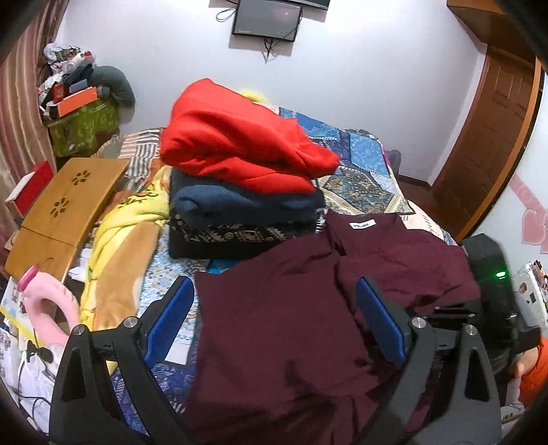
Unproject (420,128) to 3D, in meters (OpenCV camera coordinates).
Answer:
(1.364, -0.875, 1.490)

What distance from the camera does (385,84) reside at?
3.976 ft

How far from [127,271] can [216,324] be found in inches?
6.60

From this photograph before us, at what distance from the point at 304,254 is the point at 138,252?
274 mm

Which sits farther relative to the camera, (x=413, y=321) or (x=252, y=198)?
(x=252, y=198)

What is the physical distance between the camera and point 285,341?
21.3 cm

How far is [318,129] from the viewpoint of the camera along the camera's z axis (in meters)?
0.75

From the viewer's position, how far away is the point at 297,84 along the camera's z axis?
1231 mm

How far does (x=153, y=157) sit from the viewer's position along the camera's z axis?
2.456ft

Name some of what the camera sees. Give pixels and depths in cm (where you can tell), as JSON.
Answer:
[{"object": "maroon shirt", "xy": [280, 315], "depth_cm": 24.9}, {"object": "white neck label", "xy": [362, 224], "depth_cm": 40.5}, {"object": "wooden lap tray", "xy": [65, 208]}, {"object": "patchwork bedspread", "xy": [363, 171]}, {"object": "yellow blanket", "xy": [116, 246], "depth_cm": 28.2}]

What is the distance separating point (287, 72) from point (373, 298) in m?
1.50

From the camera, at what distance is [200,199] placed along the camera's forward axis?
241mm

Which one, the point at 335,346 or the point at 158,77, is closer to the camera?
the point at 335,346

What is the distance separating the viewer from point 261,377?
0.598 feet

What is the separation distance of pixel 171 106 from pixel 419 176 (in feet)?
8.08

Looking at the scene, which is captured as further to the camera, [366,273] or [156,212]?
[156,212]

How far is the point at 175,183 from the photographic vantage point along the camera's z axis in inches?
9.95

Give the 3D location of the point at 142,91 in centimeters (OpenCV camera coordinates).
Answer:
(-95.1, -92.2, 106.4)
